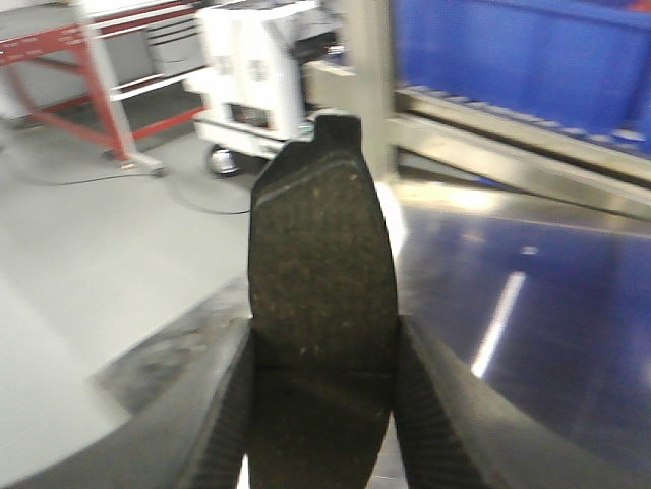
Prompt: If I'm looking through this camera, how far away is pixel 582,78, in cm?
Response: about 69 cm

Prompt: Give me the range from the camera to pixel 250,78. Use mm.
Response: about 2216 mm

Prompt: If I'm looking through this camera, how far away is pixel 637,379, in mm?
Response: about 399 mm

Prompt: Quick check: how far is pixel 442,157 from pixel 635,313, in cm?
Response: about 35 cm

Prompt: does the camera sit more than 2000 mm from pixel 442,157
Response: no

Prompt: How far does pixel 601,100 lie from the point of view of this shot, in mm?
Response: about 690 mm

